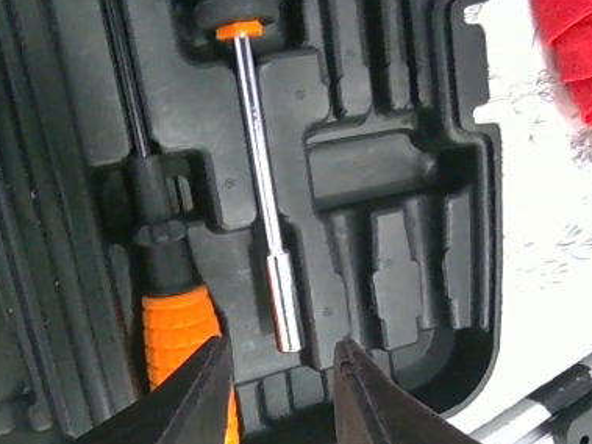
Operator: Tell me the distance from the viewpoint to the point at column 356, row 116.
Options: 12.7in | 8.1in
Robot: 8.1in
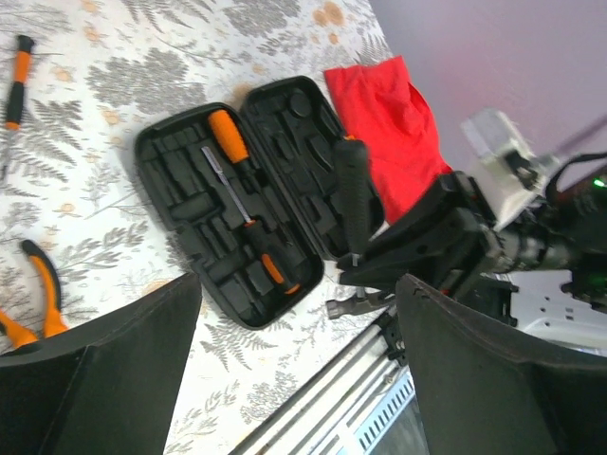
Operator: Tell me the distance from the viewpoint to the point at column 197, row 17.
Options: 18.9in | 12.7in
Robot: 18.9in
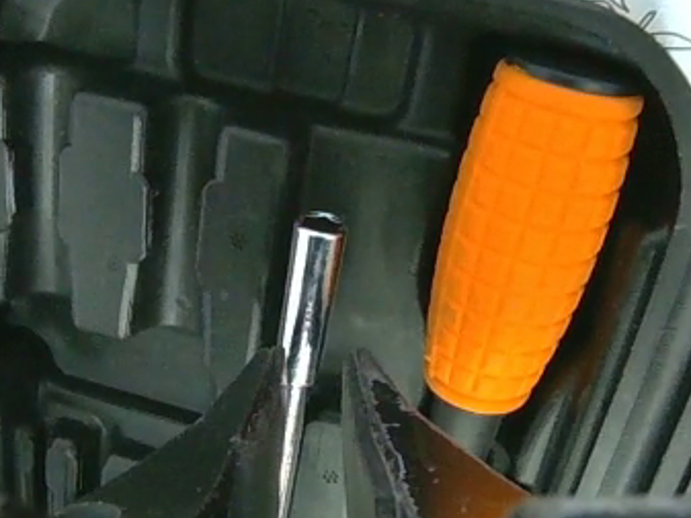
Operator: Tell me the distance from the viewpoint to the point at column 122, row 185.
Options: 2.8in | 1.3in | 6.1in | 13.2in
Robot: 6.1in
